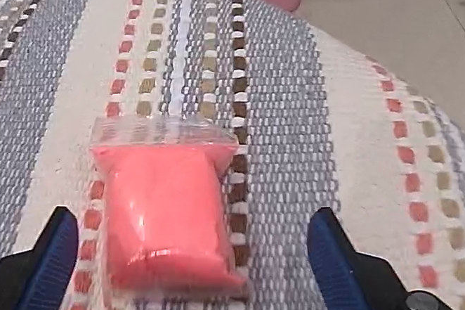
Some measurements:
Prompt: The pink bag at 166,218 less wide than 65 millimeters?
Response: yes

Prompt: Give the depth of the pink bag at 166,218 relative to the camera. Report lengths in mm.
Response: 128

